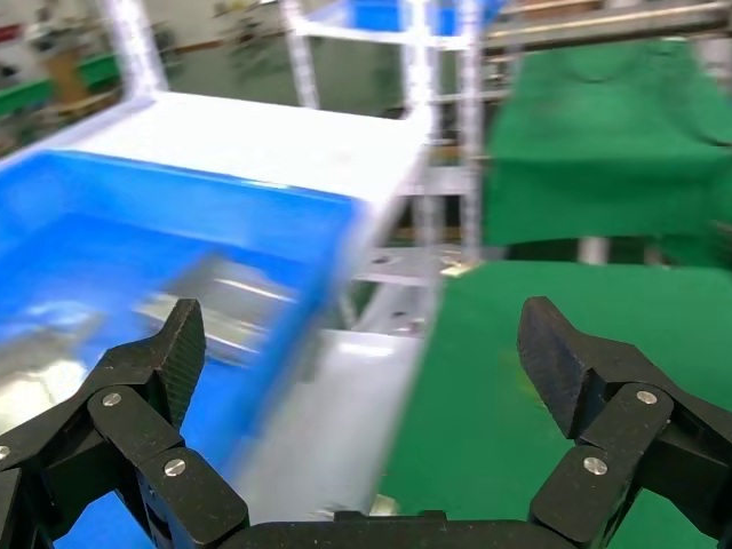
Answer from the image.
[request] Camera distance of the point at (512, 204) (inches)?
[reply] Somewhere near 50.9 inches.
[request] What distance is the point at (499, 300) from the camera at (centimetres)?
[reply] 75.0 centimetres or so.
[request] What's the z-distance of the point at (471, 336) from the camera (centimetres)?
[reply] Approximately 69.0 centimetres.
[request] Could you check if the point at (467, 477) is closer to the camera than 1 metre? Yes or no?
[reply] yes
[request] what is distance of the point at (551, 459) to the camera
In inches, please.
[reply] It's roughly 21.0 inches from the lens.
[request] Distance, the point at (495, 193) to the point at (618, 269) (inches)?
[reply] It's about 21.1 inches.
